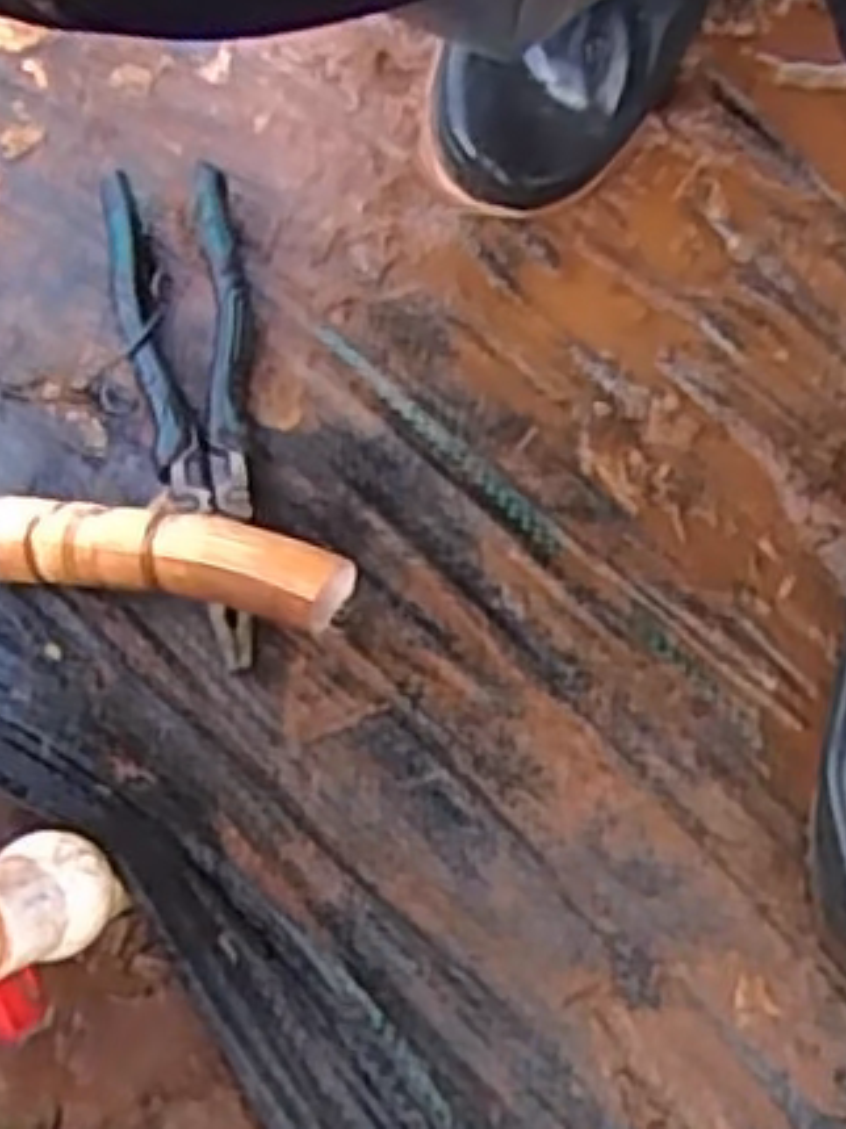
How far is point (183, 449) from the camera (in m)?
0.581
